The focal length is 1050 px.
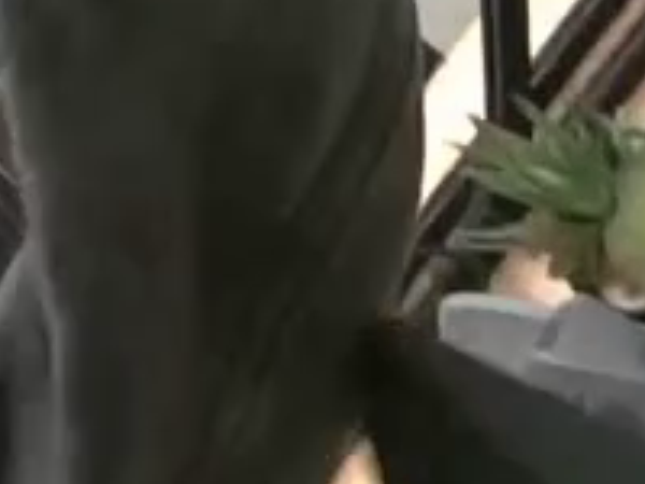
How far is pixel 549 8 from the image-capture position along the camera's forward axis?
75.5 cm

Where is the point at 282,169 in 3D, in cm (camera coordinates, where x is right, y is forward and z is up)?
(-0.4, 9.4, 0.6)

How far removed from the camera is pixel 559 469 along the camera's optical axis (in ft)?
0.254

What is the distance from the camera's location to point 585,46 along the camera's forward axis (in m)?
0.704

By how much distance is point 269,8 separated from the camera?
8.9cm

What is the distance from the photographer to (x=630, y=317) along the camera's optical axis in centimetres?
52.0

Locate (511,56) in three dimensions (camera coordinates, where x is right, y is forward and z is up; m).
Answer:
(0.107, 0.652, 0.110)

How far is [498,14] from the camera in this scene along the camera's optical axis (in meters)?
0.646

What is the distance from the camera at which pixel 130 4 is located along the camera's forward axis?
8.1 centimetres

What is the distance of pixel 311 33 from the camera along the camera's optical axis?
93mm

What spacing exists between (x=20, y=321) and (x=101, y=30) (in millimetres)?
31

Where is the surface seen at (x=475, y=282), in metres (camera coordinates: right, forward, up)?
(0.090, 0.694, -0.024)

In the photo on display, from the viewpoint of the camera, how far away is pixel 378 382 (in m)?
0.104
